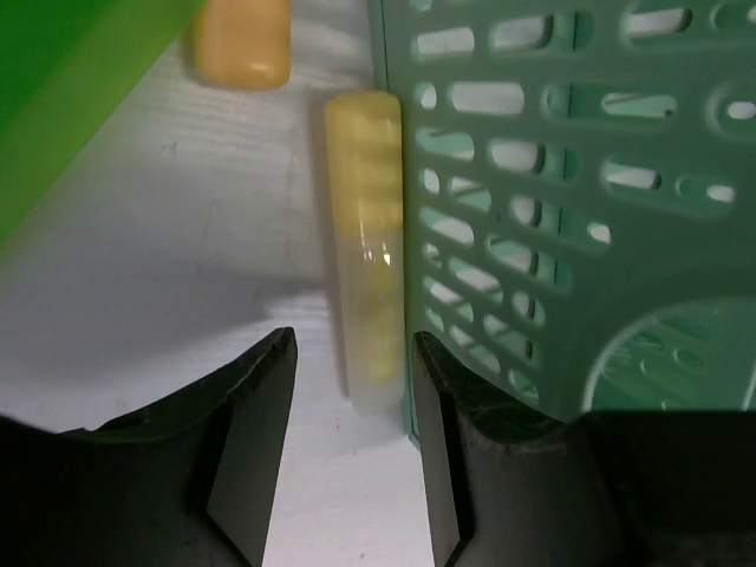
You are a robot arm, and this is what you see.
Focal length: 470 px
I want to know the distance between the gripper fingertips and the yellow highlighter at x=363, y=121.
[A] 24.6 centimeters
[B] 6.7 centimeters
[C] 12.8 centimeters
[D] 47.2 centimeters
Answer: B
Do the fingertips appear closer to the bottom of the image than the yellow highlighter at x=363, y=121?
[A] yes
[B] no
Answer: A
